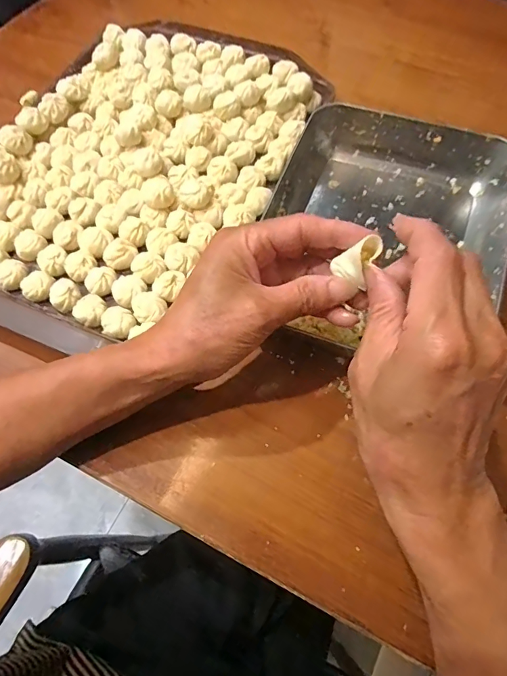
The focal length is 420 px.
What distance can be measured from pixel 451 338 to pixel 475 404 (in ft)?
0.119

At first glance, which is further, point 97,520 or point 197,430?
point 97,520

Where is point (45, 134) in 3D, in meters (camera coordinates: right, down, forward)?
(-0.223, -0.214, 0.456)

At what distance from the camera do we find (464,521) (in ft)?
0.692

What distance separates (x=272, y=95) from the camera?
0.468 metres

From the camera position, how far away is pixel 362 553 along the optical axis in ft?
0.946

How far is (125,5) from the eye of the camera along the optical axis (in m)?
0.616

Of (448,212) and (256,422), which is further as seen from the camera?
(448,212)

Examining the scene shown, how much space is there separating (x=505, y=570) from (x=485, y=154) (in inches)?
14.52

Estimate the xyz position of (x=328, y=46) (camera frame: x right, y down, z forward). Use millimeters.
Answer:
(89, -353, 553)

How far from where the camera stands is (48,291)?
1.188 feet

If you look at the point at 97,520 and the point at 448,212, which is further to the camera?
the point at 97,520

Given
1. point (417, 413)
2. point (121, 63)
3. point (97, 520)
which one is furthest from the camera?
point (97, 520)

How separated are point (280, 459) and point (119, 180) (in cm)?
30.7

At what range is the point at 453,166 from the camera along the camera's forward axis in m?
0.438

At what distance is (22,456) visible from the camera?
10.95 inches

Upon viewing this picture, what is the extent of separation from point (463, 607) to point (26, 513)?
3.654ft

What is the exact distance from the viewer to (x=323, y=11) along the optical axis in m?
0.578

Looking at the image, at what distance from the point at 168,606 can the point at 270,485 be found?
22.7 cm

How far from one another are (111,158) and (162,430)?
28.2cm

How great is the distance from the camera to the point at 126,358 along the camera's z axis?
25.7cm

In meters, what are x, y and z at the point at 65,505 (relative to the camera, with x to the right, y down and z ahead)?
(-0.491, 0.439, 1.043)

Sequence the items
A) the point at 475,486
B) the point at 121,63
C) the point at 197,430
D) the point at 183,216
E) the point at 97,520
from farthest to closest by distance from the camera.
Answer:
the point at 97,520
the point at 121,63
the point at 183,216
the point at 197,430
the point at 475,486
